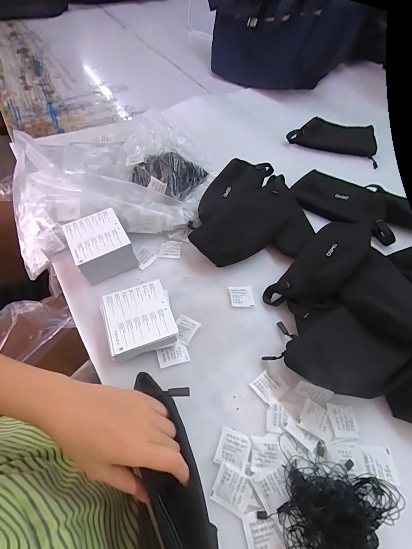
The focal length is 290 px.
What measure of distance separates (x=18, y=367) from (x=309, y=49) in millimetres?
1028

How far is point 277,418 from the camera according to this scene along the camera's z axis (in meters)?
0.38

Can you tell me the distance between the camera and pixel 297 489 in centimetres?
32.9

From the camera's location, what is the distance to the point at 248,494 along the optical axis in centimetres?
33.2

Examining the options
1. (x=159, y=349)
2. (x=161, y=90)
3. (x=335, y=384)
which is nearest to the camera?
(x=335, y=384)

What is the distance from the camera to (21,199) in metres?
0.53

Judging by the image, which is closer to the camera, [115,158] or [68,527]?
[68,527]

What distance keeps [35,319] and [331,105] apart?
1073 mm

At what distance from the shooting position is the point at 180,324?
0.46 meters

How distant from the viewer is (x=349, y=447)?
0.36 metres

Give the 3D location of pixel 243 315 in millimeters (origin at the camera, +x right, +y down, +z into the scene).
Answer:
(59, 65, 465)

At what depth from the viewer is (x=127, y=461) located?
0.26m

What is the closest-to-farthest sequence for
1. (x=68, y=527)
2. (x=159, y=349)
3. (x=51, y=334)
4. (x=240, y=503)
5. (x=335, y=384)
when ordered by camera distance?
(x=68, y=527)
(x=240, y=503)
(x=335, y=384)
(x=159, y=349)
(x=51, y=334)

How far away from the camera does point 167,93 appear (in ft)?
3.54

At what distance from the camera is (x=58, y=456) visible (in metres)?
0.34

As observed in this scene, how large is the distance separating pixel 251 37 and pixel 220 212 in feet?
2.81

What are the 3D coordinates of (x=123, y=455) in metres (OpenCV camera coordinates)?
(-0.072, 0.158, 0.256)

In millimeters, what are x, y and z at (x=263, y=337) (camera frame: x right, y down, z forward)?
(87, 96, 445)

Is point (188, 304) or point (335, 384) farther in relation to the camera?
point (188, 304)

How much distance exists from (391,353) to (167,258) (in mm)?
369

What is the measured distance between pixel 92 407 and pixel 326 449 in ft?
0.92

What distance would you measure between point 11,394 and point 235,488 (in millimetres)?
259

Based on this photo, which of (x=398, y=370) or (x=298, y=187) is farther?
(x=298, y=187)
